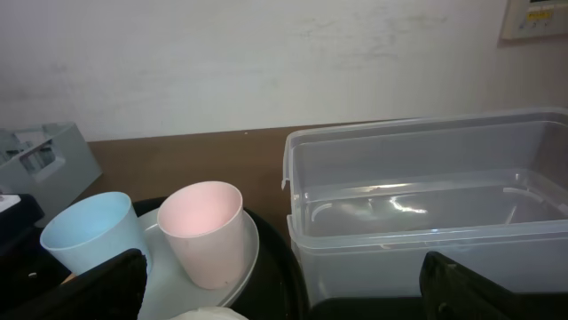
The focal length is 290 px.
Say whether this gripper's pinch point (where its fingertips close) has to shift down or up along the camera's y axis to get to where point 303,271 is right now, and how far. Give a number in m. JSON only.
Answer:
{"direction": "down", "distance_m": 0.052}

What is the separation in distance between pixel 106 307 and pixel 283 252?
0.24 metres

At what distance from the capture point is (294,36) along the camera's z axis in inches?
21.48

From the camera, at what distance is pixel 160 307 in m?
0.28

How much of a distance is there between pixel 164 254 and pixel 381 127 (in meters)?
0.30

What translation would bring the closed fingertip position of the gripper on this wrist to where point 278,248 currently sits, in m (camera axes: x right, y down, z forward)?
(-0.003, 0.060, 0.213)

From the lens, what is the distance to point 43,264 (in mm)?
344

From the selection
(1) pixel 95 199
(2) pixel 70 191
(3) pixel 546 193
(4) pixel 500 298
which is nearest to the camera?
(4) pixel 500 298

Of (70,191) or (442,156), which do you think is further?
(70,191)

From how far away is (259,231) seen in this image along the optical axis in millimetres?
335

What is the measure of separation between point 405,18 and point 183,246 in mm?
526

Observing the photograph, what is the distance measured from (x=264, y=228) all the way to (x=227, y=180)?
0.16 meters

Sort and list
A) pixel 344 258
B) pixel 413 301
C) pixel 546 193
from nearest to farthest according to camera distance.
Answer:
pixel 344 258 → pixel 413 301 → pixel 546 193

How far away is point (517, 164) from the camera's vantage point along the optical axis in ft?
1.21

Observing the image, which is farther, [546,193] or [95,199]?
[546,193]

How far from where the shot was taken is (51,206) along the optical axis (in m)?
0.42

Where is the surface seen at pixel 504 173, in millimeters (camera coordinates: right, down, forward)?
(294, 19, 376)

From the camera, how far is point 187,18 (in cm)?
54.0

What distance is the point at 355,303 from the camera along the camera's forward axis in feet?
0.72

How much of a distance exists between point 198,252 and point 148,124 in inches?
19.31

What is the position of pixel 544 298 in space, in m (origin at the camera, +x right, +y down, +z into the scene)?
(0.199, 0.105, 0.217)

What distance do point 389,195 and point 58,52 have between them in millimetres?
691

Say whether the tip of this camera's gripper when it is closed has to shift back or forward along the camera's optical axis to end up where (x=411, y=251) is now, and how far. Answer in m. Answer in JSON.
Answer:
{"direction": "forward", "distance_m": 0.097}

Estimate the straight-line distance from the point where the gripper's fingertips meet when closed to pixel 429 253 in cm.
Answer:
4.8

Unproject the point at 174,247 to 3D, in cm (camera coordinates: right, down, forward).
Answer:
(-9.5, 7.8, 25.4)

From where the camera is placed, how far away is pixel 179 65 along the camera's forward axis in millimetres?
585

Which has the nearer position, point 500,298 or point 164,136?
point 500,298
